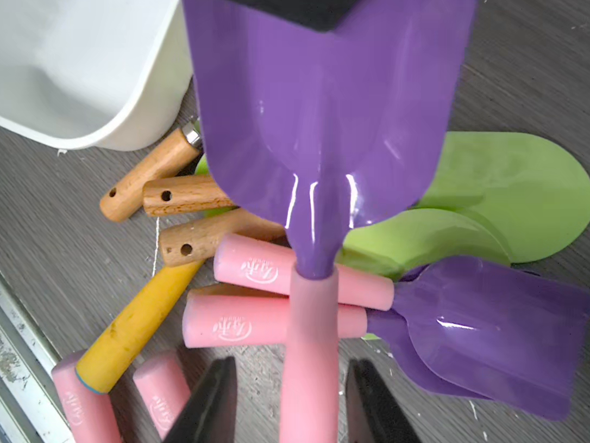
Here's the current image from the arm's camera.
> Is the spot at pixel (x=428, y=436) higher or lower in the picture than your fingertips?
Lower
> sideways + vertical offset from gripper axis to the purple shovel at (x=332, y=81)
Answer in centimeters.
Right by 0.8cm; up by 6.3cm
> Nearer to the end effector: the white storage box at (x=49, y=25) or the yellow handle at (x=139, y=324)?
The yellow handle
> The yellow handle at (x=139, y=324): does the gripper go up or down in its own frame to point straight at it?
Down
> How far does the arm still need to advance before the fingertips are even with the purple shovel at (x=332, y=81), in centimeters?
About 3.6cm
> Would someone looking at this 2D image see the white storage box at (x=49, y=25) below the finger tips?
No
